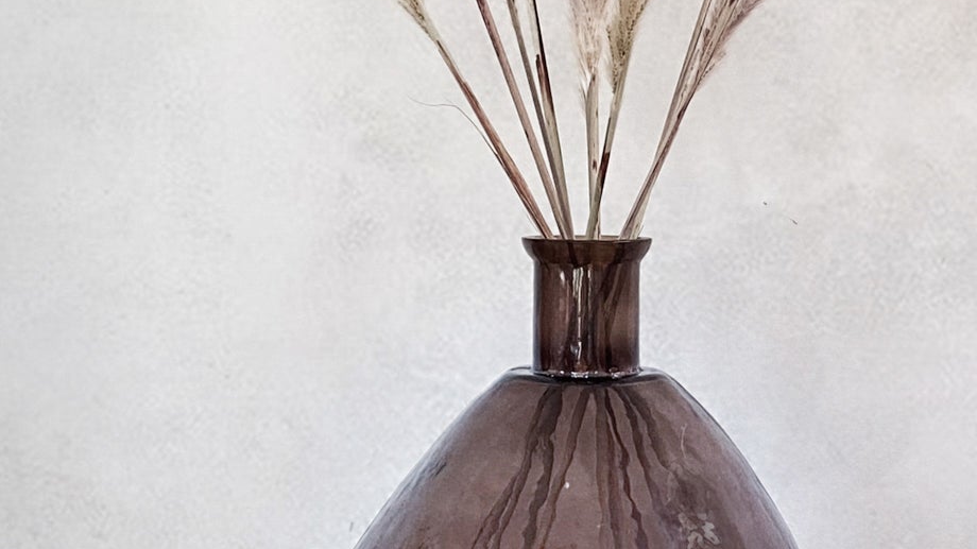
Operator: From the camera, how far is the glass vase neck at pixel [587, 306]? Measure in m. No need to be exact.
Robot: 1.4 meters
